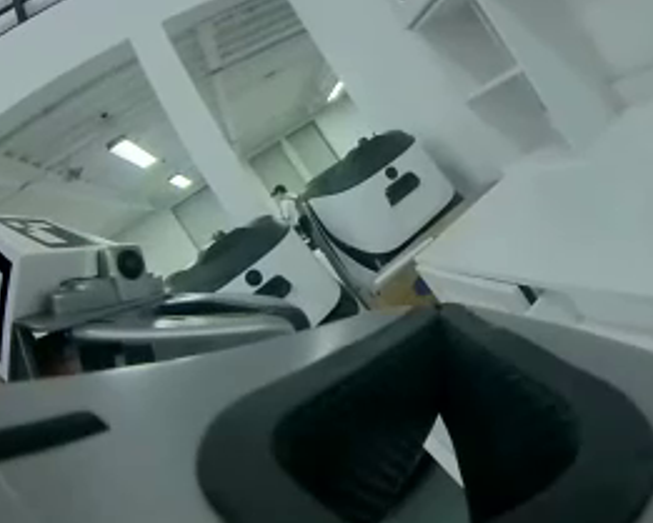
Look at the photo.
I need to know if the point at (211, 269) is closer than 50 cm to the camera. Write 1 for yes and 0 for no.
0
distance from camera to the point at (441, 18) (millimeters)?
856
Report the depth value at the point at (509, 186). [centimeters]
86.5
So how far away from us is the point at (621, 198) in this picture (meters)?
0.472
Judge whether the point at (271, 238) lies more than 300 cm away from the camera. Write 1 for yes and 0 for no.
0
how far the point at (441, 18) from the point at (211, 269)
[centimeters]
104.4
